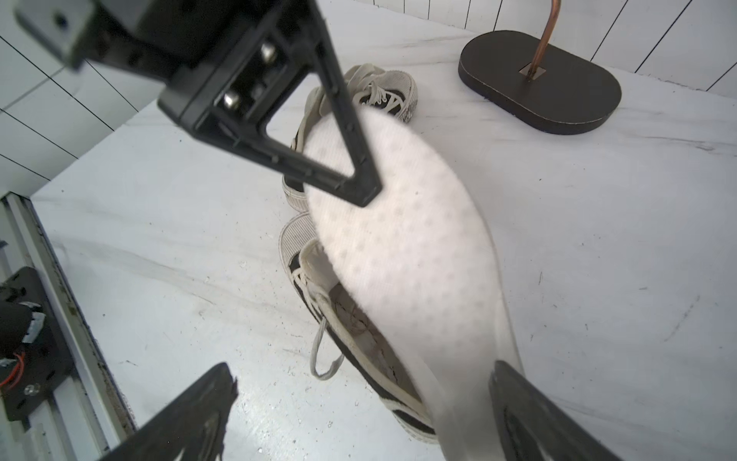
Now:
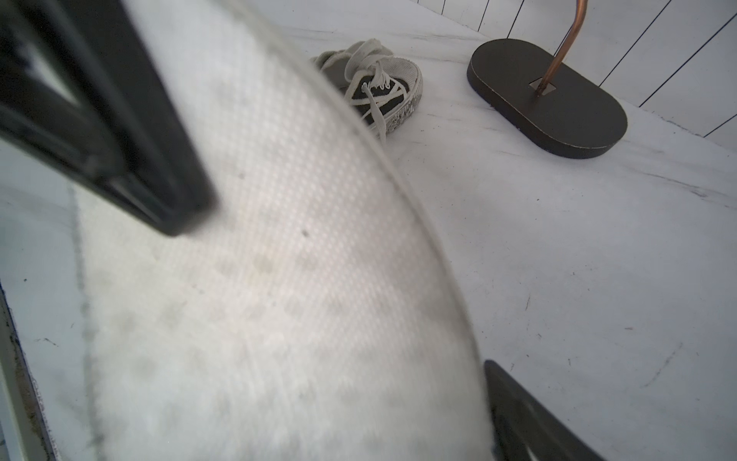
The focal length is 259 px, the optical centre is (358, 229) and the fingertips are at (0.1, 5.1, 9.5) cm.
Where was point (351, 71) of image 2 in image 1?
[350, 94]
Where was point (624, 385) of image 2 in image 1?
[643, 342]
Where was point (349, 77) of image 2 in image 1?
[350, 100]
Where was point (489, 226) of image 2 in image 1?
[496, 211]
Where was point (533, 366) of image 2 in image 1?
[551, 335]
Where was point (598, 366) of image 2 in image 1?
[615, 328]
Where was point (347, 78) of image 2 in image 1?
[347, 101]
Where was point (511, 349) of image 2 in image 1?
[529, 322]
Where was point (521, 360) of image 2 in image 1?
[540, 331]
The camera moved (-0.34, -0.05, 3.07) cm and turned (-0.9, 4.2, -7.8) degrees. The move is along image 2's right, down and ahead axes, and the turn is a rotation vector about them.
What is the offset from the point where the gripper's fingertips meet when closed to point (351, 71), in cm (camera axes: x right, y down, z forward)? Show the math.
In image 1: (350, 94)
Lens distortion: small
With the camera's turn undone = (350, 94) rotated by (0.9, -4.2, 7.8) degrees = (350, 87)
Shift in y = 87 - 71 = 16 px
Pixels from centre = 87 - 229 = -142 px
Depth = (focal length * move down - pixels from centre * move ahead) / shift = (259 * (-0.05) - (-142) * 3.07) / 16 = (-12.95 - (-435.94)) / 16 = 422.99 / 16 = 26.4 cm
Right of the camera ~ -0.8 cm
Down from the camera ~ -15.1 cm
Offset = (right, down, depth) - fingertips = (-0.8, -15.1, 26.4) - (0.1, 5.1, 9.5) = (-0.9, -20.2, 16.9) cm
Between the fingers? no
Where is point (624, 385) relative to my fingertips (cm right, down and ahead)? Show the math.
In image 1: (643, 342)
Lens distortion: small
With the camera's turn undone = (643, 342) rotated by (0.9, -4.2, 7.8) degrees = (587, 363)
Shift in x = 587 - 624 = -37 px
Pixels from centre = 587 - 358 = 229 px
Depth = (focal length * move right - pixels from centre * move ahead) / shift = (259 * (-0.34) - 229 * 3.07) / (-37) = (-88.06 - 703.03) / (-37) = -791.09 / (-37) = 21.4 cm
Right of the camera ~ 22.1 cm
Down from the camera ~ 12.1 cm
Offset = (right, down, depth) - fingertips = (22.1, 12.1, 21.4) - (0.1, 5.1, 9.5) = (22.0, 7.0, 11.9) cm
Between the fingers? no
